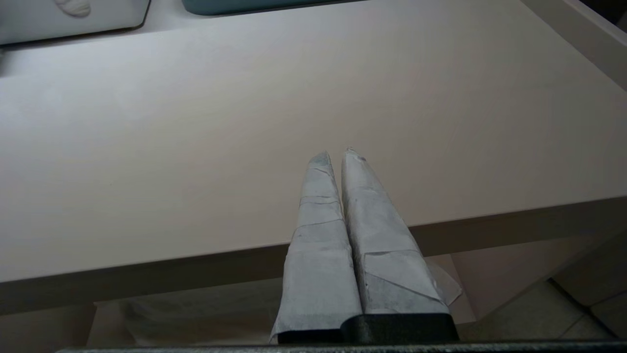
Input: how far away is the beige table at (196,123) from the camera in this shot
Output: 26.5 cm.
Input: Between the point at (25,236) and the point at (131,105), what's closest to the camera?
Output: The point at (25,236).
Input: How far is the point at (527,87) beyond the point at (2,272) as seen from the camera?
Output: 8.9 cm.
